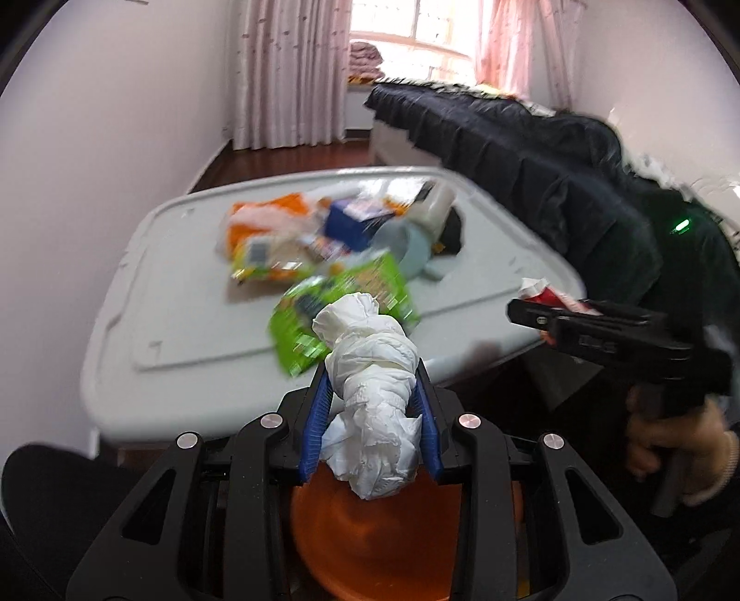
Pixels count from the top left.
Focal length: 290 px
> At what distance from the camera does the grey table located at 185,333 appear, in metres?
0.241 m
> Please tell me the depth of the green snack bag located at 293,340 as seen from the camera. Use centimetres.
22.8 cm
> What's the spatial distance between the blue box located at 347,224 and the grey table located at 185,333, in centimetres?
21.8 cm
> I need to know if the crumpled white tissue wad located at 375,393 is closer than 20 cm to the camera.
yes
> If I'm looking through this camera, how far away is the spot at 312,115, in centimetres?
167.0 cm
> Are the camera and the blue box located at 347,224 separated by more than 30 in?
no
